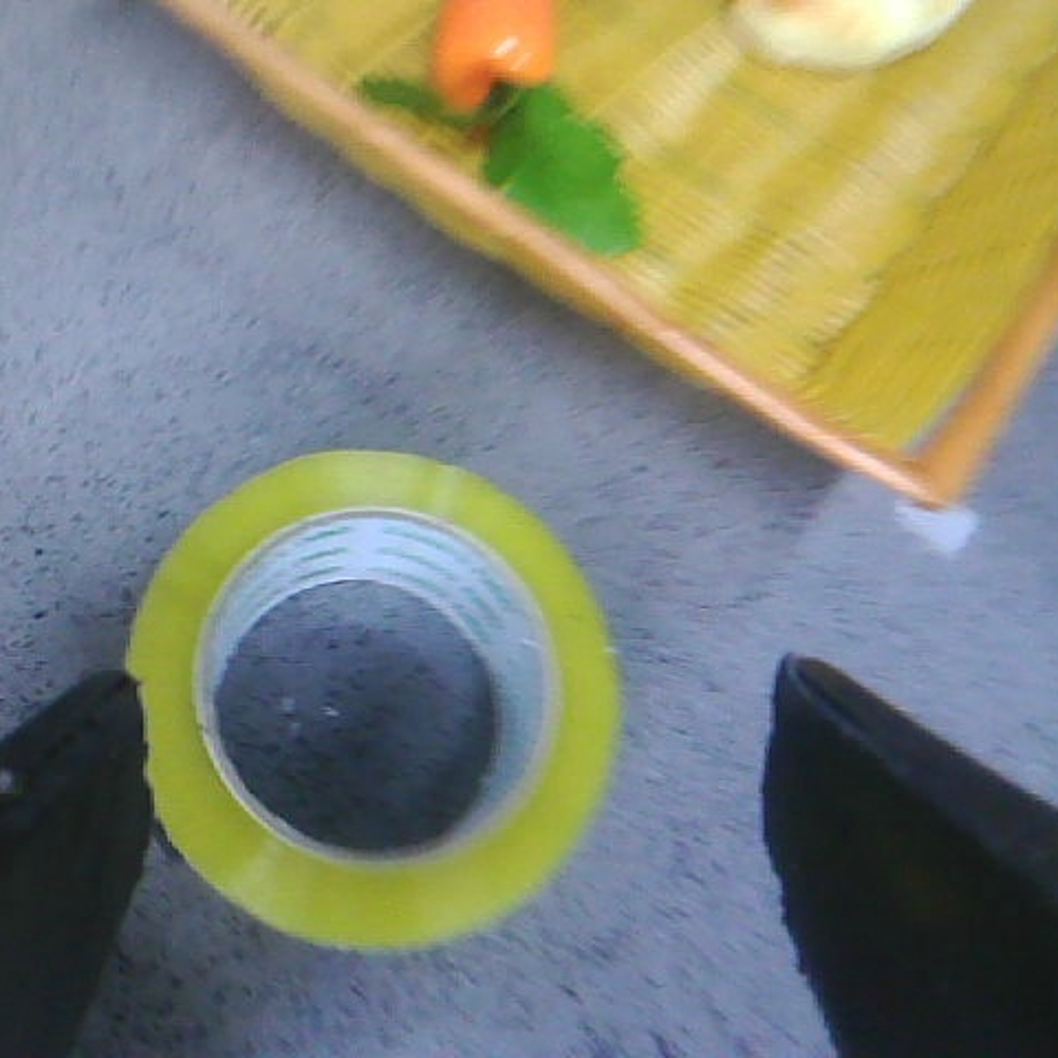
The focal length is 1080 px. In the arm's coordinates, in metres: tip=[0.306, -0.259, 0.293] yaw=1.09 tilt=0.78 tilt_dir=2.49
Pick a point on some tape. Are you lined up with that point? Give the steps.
Tape: at (406, 523)
Where the gripper would land if it went straight down: (328, 873)
Error right in the image ≈ 0.013 m
Error up in the image ≈ 0.083 m
Image right, in the arm's axes = (cos(yaw), sin(yaw)) = (cos(1.09), sin(1.09)) = (0.462, 0.887)
Image up, in the arm's axes = (-sin(yaw), cos(yaw)) = (-0.887, 0.462)
Move = error right · image right + error up · image up = 0.013 · (0.462, 0.887) + 0.083 · (-0.887, 0.462) = (-0.068, 0.050) m
Goal = tip + move = (0.306, -0.259) + (-0.068, 0.050) = (0.238, -0.209) m
Distance to move = √((-0.068)² + 0.050²) = 0.084 m
Lined up (within 0.02 m)? 0.084 ≥ 0.02, so no
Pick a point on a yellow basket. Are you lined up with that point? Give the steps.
Yellow basket: at (867, 258)
Where the gripper would land if it went straight down: (328, 873)
Error right in the image ≈ 0.174 m
Error up in the image ≈ 0.211 m
Image right, in the arm's axes = (cos(yaw), sin(yaw)) = (cos(1.09), sin(1.09)) = (0.462, 0.887)
Image up, in the arm's axes = (-sin(yaw), cos(yaw)) = (-0.887, 0.462)
Move = error right · image right + error up · image up = 0.174 · (0.462, 0.887) + 0.211 · (-0.887, 0.462) = (-0.107, 0.252) m
Goal = tip + move = (0.306, -0.259) + (-0.107, 0.252) = (0.199, -0.007) m
Distance to move = √((-0.107)² + 0.252²) = 0.274 m
Lined up (within 0.02 m)? 0.274 ≥ 0.02, so no
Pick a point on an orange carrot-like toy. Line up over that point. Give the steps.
Orange carrot-like toy: at (490, 42)
Where the gripper would land if it went straight down: (328, 873)
Error right in the image ≈ 0.035 m
Error up in the image ≈ 0.253 m
Image right, in the arm's axes = (cos(yaw), sin(yaw)) = (cos(1.09), sin(1.09)) = (0.462, 0.887)
Image up, in the arm's axes = (-sin(yaw), cos(yaw)) = (-0.887, 0.462)
Move = error right · image right + error up · image up = 0.035 · (0.462, 0.887) + 0.253 · (-0.887, 0.462) = (-0.208, 0.148) m
Goal = tip + move = (0.306, -0.259) + (-0.208, 0.148) = (0.098, -0.111) m
Distance to move = √((-0.208)² + 0.148²) = 0.255 m
Lined up already (within 0.02 m)? 0.255 ≥ 0.02, so no
